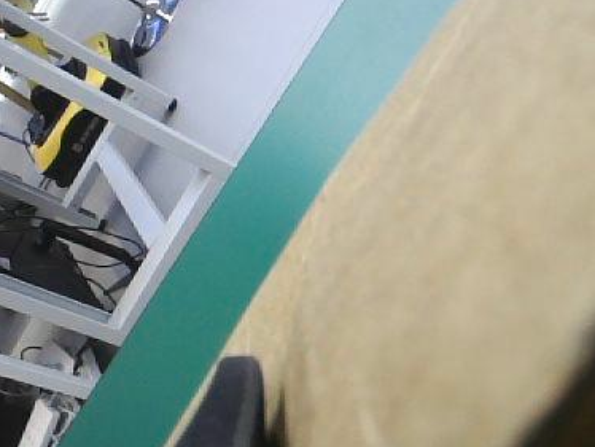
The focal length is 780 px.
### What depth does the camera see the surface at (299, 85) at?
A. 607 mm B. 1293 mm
A

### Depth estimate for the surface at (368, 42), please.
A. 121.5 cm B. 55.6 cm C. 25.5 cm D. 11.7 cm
B

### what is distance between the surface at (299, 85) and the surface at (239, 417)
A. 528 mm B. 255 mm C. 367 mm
A

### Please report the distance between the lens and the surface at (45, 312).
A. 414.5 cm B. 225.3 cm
B

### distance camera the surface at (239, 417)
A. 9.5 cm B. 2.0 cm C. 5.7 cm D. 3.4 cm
A

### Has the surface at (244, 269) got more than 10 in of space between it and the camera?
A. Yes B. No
A

